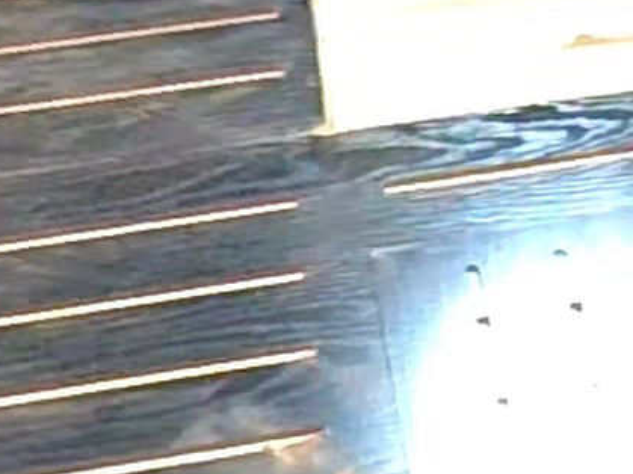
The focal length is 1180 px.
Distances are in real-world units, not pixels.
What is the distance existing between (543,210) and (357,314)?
14.2 centimetres

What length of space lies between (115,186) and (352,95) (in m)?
0.177

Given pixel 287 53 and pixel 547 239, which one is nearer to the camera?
pixel 547 239

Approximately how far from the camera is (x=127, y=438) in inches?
29.15

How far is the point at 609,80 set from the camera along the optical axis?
823 millimetres

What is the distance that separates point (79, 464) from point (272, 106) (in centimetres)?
28.7

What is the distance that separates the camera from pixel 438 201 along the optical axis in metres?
0.789

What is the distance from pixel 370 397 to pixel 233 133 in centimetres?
23.9

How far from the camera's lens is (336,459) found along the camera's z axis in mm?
697

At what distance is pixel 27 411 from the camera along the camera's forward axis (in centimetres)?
75.9

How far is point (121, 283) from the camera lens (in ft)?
2.645

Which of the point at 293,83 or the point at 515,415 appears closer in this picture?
the point at 515,415

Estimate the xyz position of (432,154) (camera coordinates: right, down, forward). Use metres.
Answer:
(0.080, -0.056, 0.810)

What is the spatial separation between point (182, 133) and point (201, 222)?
7.6 centimetres

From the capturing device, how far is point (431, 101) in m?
0.840

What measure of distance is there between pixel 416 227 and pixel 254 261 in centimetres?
11.0

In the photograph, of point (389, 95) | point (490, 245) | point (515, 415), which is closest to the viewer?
point (515, 415)

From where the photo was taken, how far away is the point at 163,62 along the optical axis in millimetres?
902

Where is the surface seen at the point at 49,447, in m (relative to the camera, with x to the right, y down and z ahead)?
(-0.163, 0.130, 0.745)

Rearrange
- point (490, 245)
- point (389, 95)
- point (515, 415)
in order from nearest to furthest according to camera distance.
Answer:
point (515, 415)
point (490, 245)
point (389, 95)

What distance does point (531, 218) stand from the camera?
770 mm

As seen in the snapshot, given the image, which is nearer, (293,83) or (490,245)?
(490,245)

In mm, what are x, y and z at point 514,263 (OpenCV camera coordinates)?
(128, 17, 753)
